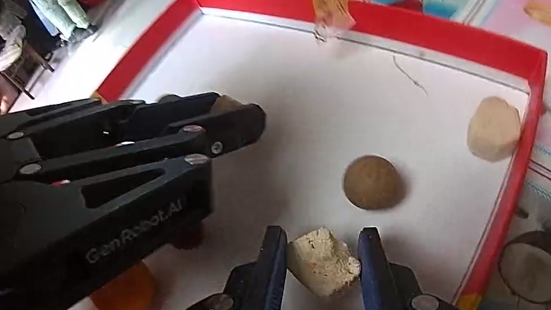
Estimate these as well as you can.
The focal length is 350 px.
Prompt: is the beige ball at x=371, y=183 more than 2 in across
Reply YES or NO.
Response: NO

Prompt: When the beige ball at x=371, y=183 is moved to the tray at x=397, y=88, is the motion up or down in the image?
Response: Up

